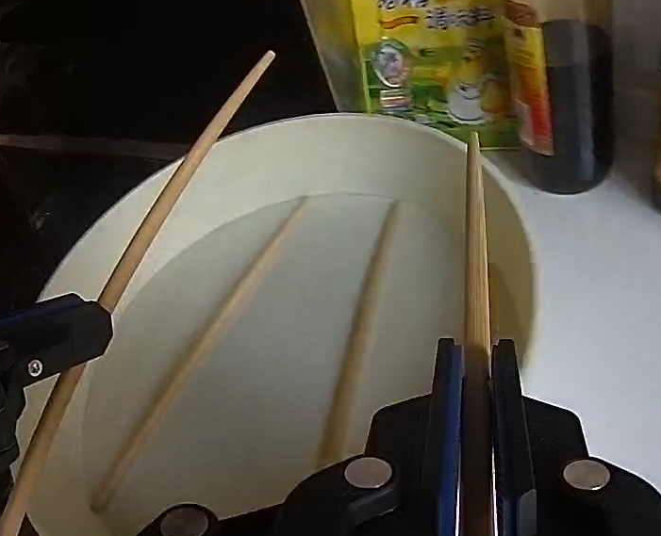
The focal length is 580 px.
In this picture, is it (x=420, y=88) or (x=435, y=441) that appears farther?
(x=420, y=88)

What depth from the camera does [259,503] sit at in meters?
0.260

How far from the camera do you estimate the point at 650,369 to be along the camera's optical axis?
0.259 metres

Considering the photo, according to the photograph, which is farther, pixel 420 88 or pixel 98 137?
pixel 98 137

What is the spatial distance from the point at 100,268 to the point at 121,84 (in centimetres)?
23.7

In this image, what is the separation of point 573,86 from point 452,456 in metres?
0.270

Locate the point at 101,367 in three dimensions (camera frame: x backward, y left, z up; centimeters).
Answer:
(-35.4, 15.1, -6.5)

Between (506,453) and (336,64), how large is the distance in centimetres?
36.2

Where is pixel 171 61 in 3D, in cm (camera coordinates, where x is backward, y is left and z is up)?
(-45.6, 14.1, 16.7)

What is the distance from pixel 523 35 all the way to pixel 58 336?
26.3 cm

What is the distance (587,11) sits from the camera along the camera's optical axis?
10.26 inches

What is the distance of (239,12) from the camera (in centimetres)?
38.0

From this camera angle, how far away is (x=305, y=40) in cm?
37.3

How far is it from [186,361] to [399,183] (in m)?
0.167

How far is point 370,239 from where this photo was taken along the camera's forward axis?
1.146 feet

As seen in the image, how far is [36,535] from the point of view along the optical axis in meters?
0.314

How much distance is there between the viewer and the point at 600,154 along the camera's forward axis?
332mm

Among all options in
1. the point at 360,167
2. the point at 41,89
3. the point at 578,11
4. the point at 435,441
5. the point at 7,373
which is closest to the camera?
the point at 435,441

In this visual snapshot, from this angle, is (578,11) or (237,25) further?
(237,25)

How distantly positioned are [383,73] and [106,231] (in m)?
0.229

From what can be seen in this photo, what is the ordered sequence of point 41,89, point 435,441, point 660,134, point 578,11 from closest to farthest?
point 435,441 < point 578,11 < point 660,134 < point 41,89

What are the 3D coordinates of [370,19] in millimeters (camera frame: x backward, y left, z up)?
(-399, -23, 182)

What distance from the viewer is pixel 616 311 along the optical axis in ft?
0.945
